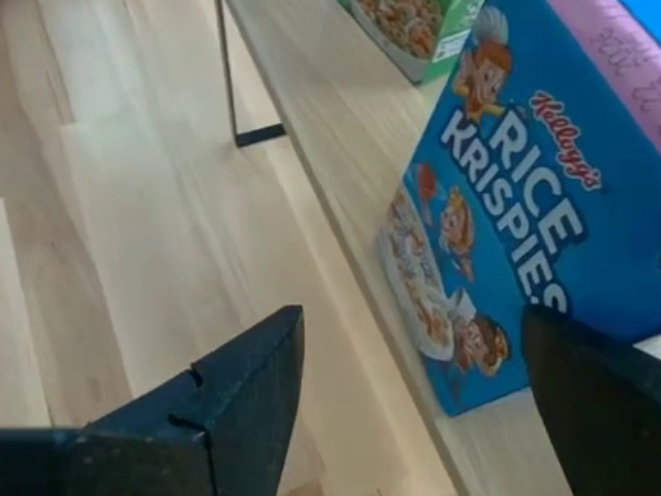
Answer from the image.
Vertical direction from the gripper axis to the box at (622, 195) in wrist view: Up.
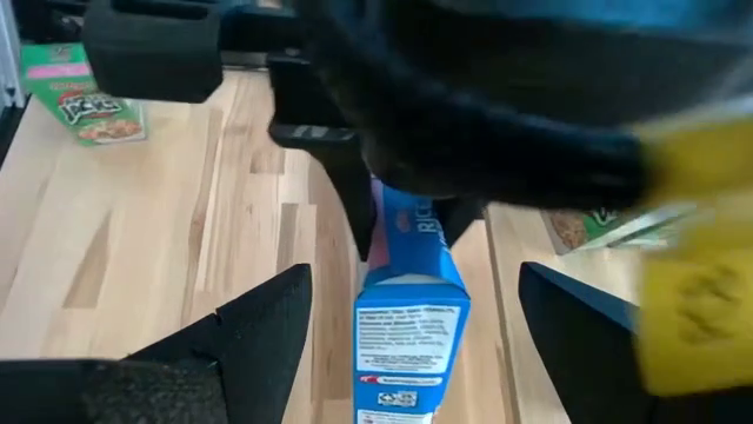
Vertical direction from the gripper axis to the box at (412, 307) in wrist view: Down.
